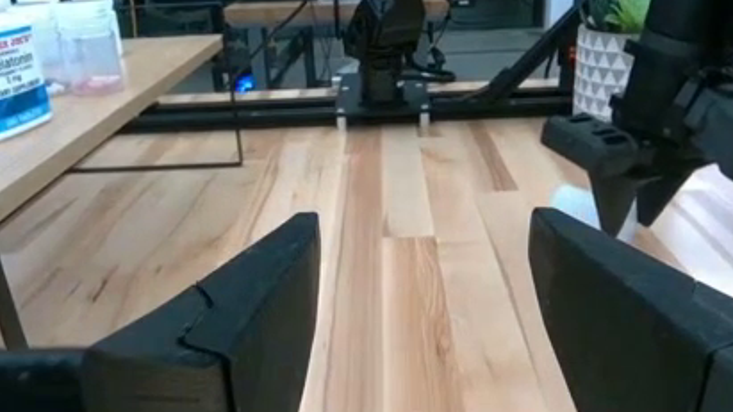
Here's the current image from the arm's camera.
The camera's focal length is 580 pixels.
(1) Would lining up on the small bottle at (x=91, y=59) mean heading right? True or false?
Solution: False
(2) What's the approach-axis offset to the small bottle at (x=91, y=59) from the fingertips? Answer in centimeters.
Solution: Approximately 29.6 cm
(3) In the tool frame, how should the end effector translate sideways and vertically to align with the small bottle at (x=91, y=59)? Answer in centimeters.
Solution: 20.4 cm to the left and 3.0 cm down
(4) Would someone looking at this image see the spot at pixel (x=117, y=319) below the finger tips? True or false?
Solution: True
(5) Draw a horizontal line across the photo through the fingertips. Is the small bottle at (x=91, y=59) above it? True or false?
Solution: True
